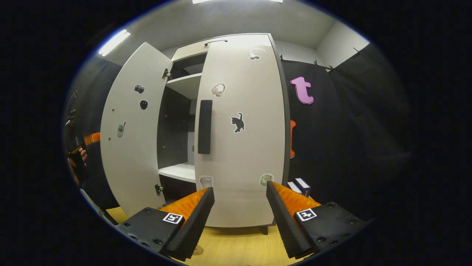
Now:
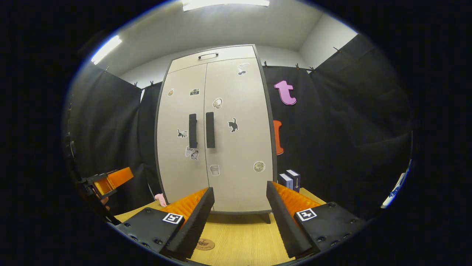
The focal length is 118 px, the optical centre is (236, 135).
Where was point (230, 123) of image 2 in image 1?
[234, 119]
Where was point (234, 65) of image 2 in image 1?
[245, 50]
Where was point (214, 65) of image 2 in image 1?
[222, 48]
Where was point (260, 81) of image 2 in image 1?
[277, 69]
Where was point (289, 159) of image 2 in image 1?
[300, 165]
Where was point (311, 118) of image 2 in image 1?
[328, 121]
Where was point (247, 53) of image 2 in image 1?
[261, 41]
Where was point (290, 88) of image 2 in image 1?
[308, 85]
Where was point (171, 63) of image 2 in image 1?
[175, 51]
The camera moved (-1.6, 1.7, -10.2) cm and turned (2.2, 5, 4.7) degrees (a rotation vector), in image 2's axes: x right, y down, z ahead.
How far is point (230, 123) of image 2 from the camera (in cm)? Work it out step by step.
Same point in image 1: (234, 119)
Lens distortion: small
Without the rotation = (234, 119) rotated by (-2.2, -5, -4.7) degrees = (223, 124)
Shift in x = 223 − 230 = -7 px, too small to triangulate
Estimated depth ≈ 44.4 cm
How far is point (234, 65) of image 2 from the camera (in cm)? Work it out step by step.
Same point in image 1: (245, 50)
Lens distortion: too large to triangulate
Estimated depth ≈ 47.5 cm
